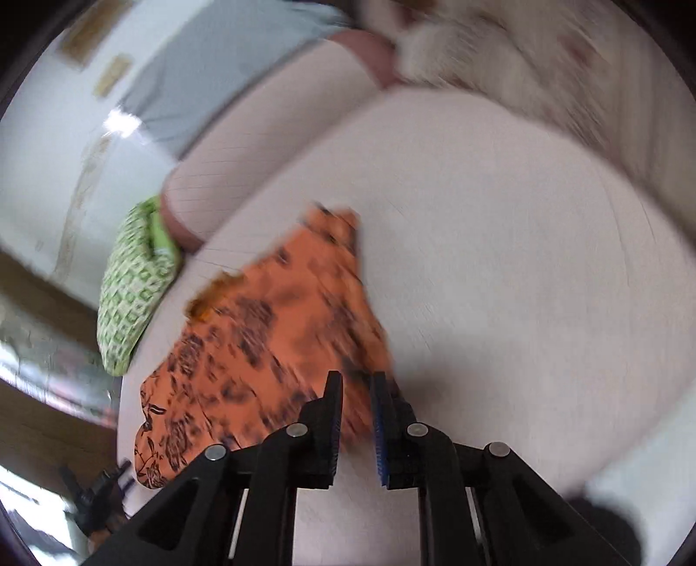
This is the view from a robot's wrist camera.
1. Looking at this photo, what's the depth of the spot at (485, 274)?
Depth: 16.7 cm.
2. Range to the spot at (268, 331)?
Roughly 26.3 cm from the viewpoint.
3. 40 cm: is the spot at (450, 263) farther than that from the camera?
No
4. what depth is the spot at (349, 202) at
I'd estimate 31.0 cm.
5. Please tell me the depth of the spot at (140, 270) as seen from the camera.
Roughly 56.0 cm from the viewpoint.
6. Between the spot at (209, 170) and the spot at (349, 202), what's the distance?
Estimated: 48.8 cm.
